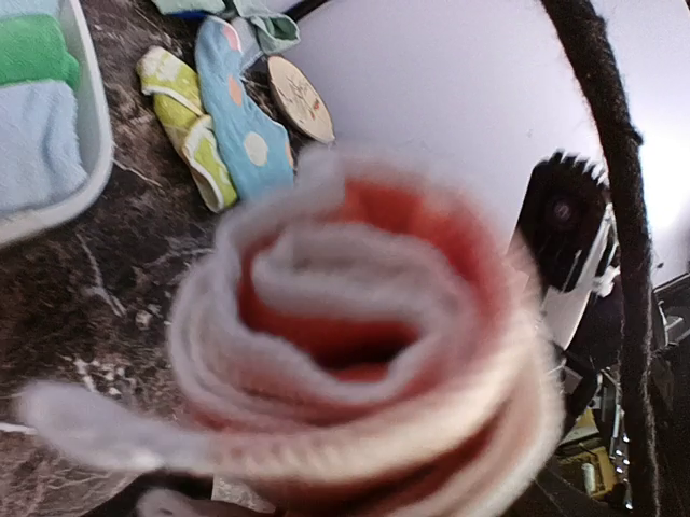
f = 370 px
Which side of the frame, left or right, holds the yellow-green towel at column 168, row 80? left
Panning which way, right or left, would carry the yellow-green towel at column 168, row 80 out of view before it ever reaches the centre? right
